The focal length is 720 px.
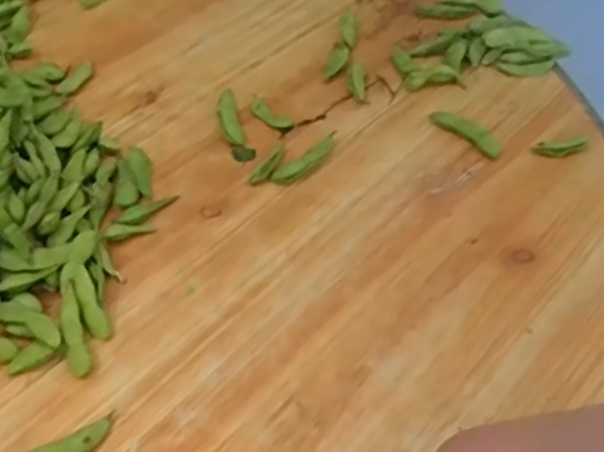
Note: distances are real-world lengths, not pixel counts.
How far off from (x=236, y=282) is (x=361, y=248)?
0.074 meters

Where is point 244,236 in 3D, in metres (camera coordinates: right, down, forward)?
(-0.033, 0.006, 0.410)

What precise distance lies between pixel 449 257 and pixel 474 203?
0.135 ft

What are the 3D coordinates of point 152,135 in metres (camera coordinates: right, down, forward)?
(-0.100, -0.060, 0.478)

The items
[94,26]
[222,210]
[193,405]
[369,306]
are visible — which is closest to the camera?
[193,405]

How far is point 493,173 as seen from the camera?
0.439 m

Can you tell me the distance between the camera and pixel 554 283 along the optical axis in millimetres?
384

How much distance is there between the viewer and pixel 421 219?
16.40 inches

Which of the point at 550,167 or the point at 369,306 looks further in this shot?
the point at 550,167

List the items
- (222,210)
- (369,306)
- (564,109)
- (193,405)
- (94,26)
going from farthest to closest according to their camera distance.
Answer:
(94,26)
(564,109)
(222,210)
(369,306)
(193,405)

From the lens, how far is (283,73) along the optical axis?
1.730 feet

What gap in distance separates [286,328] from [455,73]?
24.4 cm

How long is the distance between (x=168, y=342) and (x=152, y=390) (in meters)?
0.028

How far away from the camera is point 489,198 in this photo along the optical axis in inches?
16.75

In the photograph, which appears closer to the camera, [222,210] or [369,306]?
[369,306]

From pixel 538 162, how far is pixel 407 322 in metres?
0.154

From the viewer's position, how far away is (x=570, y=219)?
417mm

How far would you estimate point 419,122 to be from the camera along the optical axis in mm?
480

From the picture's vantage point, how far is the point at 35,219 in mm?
383

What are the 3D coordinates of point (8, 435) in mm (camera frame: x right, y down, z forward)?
(-137, 98, 330)

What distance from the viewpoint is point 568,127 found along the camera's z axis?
0.472 m

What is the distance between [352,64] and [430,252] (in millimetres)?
187

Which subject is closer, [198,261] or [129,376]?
[129,376]
